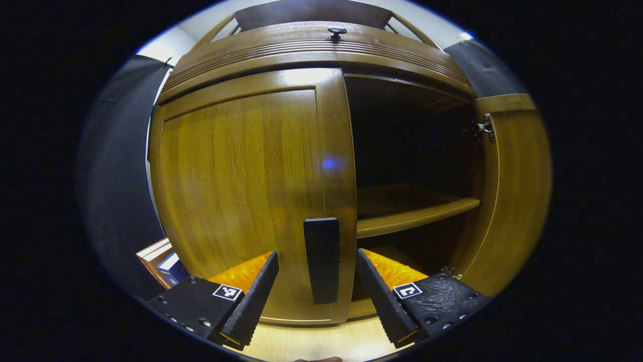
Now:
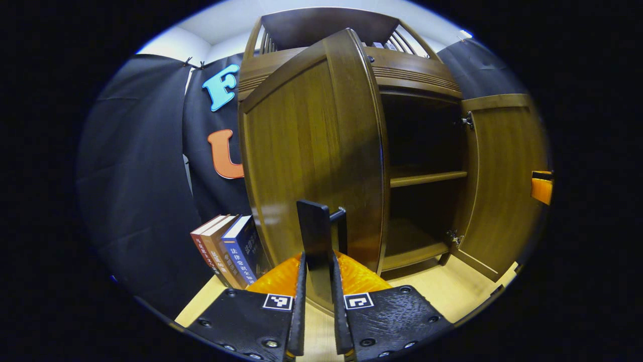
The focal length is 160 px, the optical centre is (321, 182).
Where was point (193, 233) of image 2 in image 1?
[138, 254]
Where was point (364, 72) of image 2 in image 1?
moved
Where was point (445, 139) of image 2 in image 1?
[451, 153]
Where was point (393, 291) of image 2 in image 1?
on the gripper
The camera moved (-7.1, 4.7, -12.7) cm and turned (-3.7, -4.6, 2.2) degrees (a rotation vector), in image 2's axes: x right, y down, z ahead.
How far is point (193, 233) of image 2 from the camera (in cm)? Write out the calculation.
Same point in image 1: (138, 254)
Lens distortion: too large to triangulate
Estimated depth: about 28.8 cm
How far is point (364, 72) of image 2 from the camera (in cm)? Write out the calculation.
Same point in image 1: it moved, so can't triangulate
Estimated depth: about 9.9 cm
